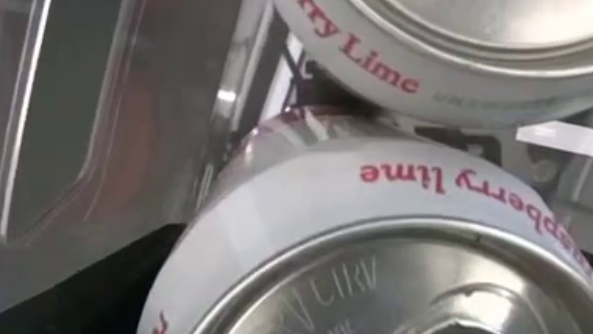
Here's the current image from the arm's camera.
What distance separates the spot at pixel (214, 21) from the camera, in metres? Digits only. 0.175
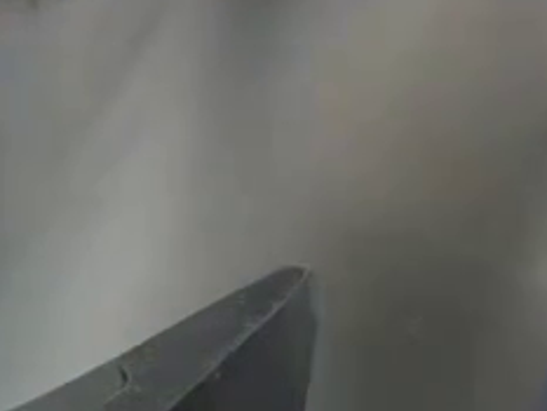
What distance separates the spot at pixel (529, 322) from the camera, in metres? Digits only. 0.262
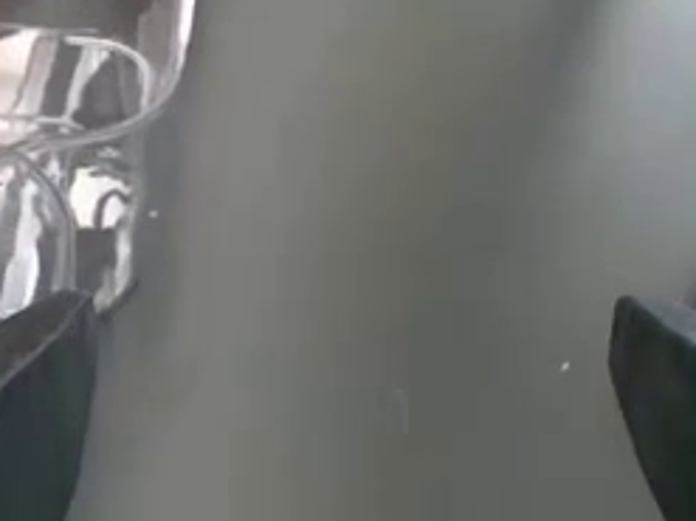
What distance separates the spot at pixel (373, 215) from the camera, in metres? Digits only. 0.368
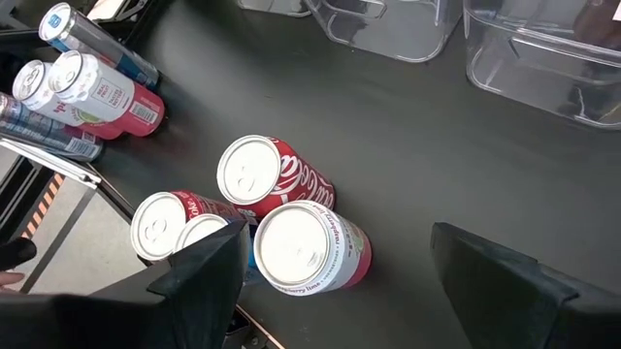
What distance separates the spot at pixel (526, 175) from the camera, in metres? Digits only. 0.275
